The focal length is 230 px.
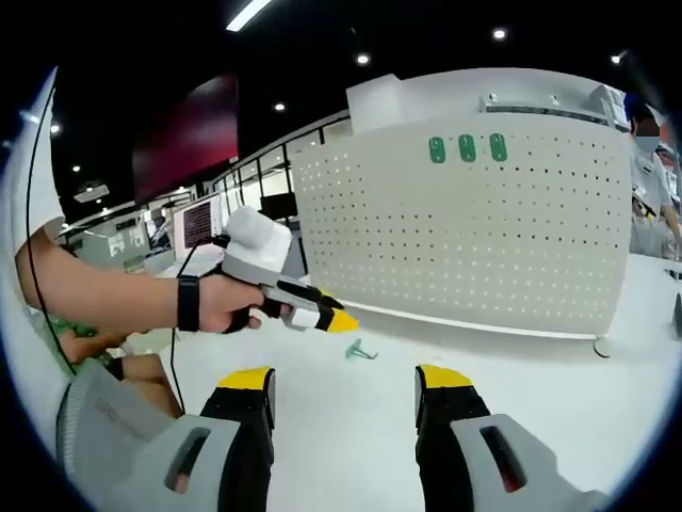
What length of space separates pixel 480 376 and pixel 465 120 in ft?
1.26

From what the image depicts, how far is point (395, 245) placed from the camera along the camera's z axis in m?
0.41

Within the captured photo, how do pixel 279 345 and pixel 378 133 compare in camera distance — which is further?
pixel 279 345

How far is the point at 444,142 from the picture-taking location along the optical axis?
29.6 centimetres

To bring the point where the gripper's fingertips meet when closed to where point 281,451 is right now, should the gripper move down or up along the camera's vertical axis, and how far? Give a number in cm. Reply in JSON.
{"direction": "down", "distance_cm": 16.5}

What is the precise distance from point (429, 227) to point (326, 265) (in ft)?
0.88

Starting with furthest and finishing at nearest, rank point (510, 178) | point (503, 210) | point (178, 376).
point (178, 376) → point (503, 210) → point (510, 178)

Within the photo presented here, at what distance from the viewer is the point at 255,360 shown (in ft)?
1.20

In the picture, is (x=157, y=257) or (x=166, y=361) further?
(x=157, y=257)

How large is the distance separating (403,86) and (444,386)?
3.22 m

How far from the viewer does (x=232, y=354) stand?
15.09 inches

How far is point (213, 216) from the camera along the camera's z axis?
0.70 meters

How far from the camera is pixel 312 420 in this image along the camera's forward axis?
0.774 feet

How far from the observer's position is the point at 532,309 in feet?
0.93

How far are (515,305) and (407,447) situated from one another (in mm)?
289

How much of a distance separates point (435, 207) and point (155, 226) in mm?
5393

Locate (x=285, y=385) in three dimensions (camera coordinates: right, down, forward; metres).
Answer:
(-0.092, 0.187, 0.302)

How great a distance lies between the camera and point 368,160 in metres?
0.39

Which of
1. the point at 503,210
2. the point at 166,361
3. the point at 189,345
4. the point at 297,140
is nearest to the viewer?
the point at 503,210

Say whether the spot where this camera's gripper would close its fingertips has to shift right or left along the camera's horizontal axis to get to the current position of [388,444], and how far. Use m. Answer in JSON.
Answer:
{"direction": "right", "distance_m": 0.038}

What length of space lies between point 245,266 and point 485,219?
1.119 ft

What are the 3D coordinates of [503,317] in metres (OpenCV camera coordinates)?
(0.284, 0.095, 0.322)

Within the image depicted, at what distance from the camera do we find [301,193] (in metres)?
0.52

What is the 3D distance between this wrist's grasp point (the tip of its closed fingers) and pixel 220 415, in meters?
0.09

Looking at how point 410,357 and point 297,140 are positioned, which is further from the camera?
point 297,140

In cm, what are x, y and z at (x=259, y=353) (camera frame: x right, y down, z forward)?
(-16.3, 17.1, 38.5)

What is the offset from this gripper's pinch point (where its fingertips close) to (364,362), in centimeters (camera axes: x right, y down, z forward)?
(2.2, 10.3, 21.2)
